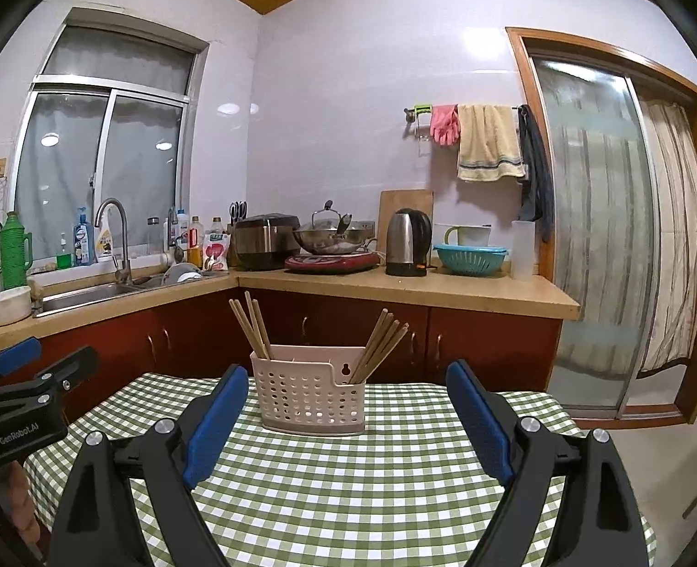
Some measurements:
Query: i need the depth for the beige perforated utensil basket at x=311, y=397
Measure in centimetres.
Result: 42.2
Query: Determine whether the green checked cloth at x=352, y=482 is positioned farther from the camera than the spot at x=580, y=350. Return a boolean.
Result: false
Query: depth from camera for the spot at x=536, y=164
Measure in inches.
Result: 34.7
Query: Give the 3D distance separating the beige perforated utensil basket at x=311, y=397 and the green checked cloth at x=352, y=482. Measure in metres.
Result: 0.152
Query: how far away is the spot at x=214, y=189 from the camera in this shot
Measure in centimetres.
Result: 150.9
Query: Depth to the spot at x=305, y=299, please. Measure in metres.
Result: 0.910
